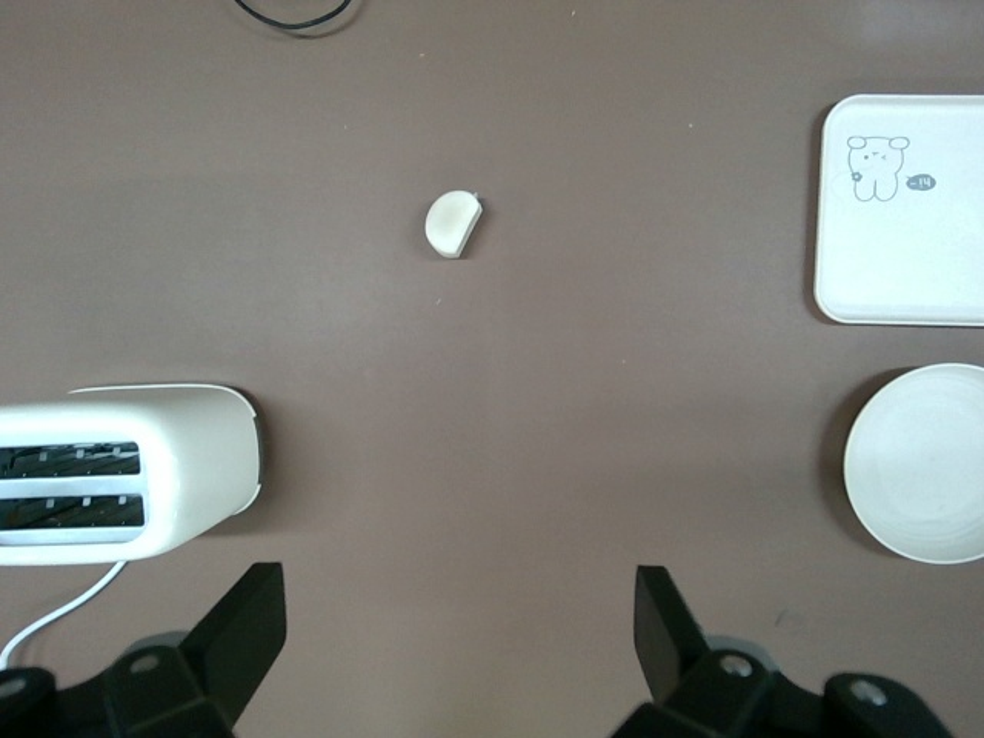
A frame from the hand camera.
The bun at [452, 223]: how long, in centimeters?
6.5
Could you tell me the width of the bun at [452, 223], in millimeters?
44
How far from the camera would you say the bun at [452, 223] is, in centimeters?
57.0
